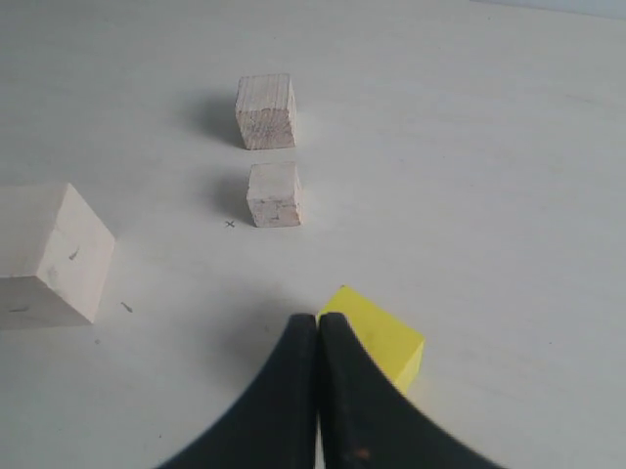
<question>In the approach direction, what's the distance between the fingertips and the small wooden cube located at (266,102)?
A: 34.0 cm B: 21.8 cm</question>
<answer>A</answer>
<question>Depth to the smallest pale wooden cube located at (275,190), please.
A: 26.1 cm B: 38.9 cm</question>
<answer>B</answer>
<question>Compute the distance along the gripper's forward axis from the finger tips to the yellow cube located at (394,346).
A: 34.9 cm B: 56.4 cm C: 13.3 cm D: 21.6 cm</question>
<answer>C</answer>
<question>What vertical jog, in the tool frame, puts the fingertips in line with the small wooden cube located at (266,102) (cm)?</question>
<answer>1.8 cm up</answer>
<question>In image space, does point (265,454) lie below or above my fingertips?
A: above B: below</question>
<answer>B</answer>
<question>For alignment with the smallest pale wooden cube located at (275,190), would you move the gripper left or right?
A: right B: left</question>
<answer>B</answer>
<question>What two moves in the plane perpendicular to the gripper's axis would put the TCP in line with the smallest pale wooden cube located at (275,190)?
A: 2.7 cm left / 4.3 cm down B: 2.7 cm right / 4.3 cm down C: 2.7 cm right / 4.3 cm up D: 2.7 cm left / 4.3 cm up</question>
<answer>A</answer>
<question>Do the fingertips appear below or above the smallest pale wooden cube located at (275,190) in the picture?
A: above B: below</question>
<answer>B</answer>
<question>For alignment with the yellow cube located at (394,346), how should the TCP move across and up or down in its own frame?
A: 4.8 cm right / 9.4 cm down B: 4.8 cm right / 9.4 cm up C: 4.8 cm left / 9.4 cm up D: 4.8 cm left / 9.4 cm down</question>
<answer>A</answer>
